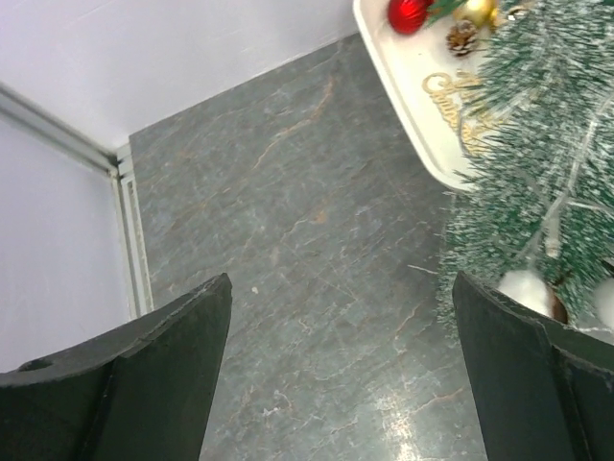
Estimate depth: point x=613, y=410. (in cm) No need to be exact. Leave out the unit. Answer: 6
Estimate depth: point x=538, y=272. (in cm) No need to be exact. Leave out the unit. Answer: 21
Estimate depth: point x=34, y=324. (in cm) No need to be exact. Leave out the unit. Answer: 50
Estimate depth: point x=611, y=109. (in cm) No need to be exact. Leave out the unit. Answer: 17
